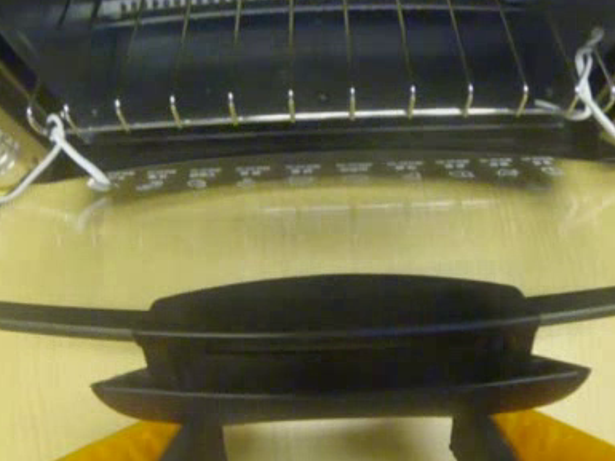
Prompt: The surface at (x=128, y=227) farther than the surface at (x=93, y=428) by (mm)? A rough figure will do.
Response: 35 millimeters.

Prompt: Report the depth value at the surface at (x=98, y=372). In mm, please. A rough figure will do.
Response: 230 millimeters.

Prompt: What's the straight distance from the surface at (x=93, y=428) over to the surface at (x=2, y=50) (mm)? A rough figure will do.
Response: 197 millimeters.

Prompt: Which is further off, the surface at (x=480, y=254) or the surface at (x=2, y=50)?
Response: The surface at (x=480, y=254).

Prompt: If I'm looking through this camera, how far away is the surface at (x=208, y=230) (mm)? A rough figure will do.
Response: 253 millimeters.

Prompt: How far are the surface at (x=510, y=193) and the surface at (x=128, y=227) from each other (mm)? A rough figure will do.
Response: 200 millimeters.

